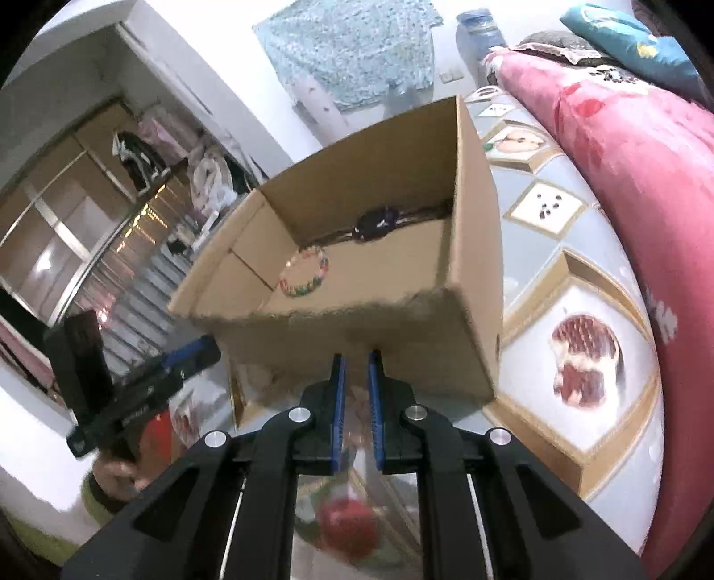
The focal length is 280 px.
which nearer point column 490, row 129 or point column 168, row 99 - Point column 490, row 129
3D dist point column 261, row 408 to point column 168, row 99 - 284.7 centimetres
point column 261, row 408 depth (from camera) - 26.6 centimetres
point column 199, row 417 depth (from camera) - 31.7 centimetres
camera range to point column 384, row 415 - 8.1 centimetres
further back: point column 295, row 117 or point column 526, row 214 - Point column 295, row 117
